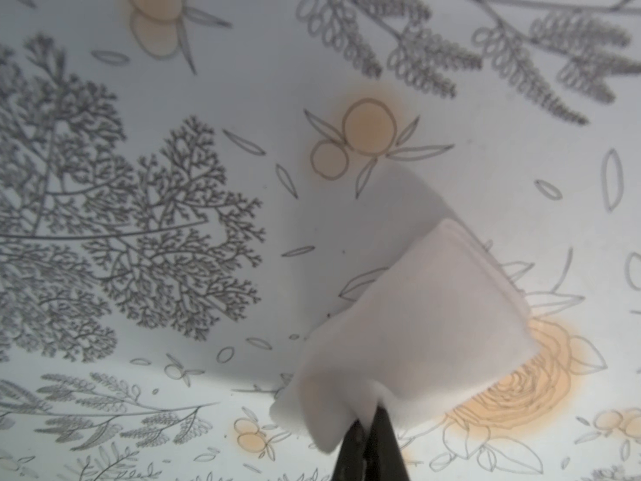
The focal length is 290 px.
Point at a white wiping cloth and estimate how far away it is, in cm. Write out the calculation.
Pixel: (436, 368)
Opposite edges: (307, 429), (504, 276)
Span in the image = sqrt((504 - 307)**2 + (429 - 276)**2) = 249 px
True span ~ 7.3 cm
Distance = focal length * true span / span in the image = 290 * 7.3 / 249 = 8.5 cm
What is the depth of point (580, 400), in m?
0.091
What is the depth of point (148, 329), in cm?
9.0
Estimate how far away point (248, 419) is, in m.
0.102
